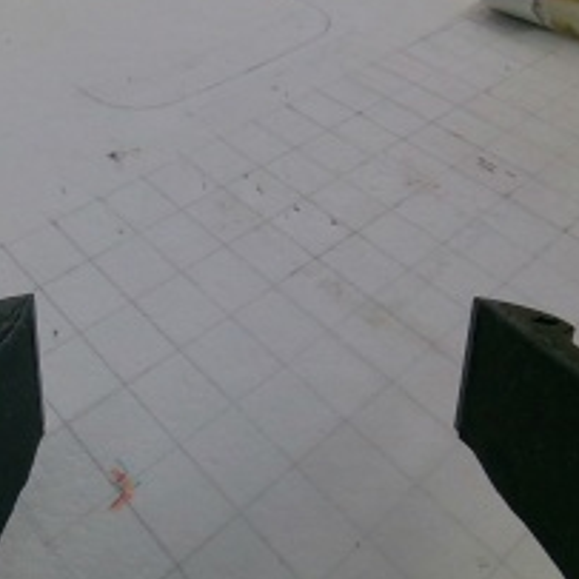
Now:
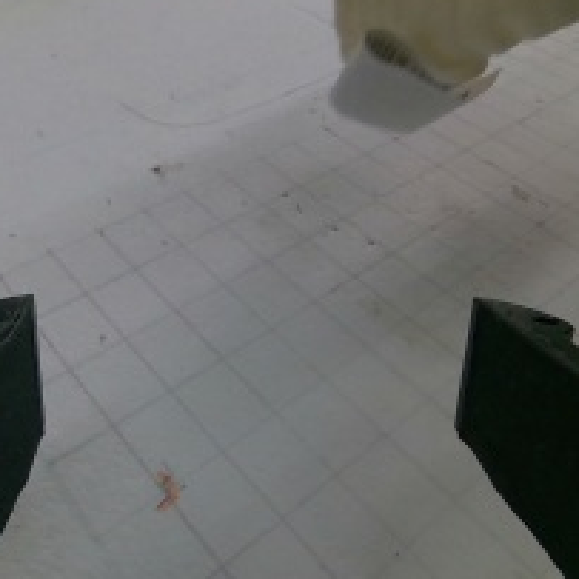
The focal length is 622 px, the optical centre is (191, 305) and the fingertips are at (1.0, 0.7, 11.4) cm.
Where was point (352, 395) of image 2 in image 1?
[312, 381]
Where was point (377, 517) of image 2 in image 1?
[337, 506]
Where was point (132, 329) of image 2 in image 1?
[87, 322]
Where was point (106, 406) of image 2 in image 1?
[59, 404]
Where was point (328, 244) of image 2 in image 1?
[289, 225]
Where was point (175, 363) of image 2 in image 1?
[130, 356]
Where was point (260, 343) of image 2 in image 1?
[218, 331]
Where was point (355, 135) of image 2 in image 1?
[317, 111]
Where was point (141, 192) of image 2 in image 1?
[96, 179]
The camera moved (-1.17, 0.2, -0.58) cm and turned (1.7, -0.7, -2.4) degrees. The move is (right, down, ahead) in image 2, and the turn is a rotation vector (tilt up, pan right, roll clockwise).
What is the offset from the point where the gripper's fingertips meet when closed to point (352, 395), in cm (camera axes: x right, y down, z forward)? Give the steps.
Match in image 1: (312, 381)
Lens distortion: small
Without the rotation = (312, 381) rotated by (-1.7, 0.7, 2.4) degrees = (317, 405)
Disparity in x = 317 - 352 = -35 px
Pixels from centre = 317 - 191 = 126 px
Depth = (focal length * move right - pixels from centre * move ahead) / disparity = (622 * (-1.17) - 126 * (-0.58)) / (-35) = (-727.74 - (-73.08)) / (-35) = -654.66 / (-35) = 18.7 cm
Right of the camera = (x - centre x) * depth / focal length = (352 - 191) * 18.7 / 622 = 4.8 cm
Down from the camera = (y - centre y) * depth / focal length = (395 - 305) * 18.7 / 622 = 2.7 cm
From the fingertips = (right, down, depth) - fingertips = (4.8, 2.7, 18.7) - (1.0, 0.7, 11.4) = (3.8, 2.0, 7.3) cm
Between the fingers? no
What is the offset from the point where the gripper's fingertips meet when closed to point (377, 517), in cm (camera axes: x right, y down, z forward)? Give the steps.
Match in image 1: (337, 506)
Lens distortion: small
Without the rotation = (337, 506) rotated by (-1.7, 0.7, 2.4) degrees = (338, 533)
Disparity in x = 338 - 377 = -39 px
Pixels from centre = 338 - 191 = 147 px
Depth = (focal length * move right - pixels from centre * move ahead) / disparity = (622 * (-1.17) - 147 * (-0.58)) / (-39) = (-727.74 - (-85.26)) / (-39) = -642.48 / (-39) = 16.5 cm
Right of the camera = (x - centre x) * depth / focal length = (377 - 191) * 16.5 / 622 = 4.9 cm
Down from the camera = (y - centre y) * depth / focal length = (517 - 305) * 16.5 / 622 = 5.6 cm
From the fingertips = (right, down, depth) - fingertips = (4.9, 5.6, 16.5) - (1.0, 0.7, 11.4) = (3.9, 4.9, 5.1) cm
Between the fingers? no
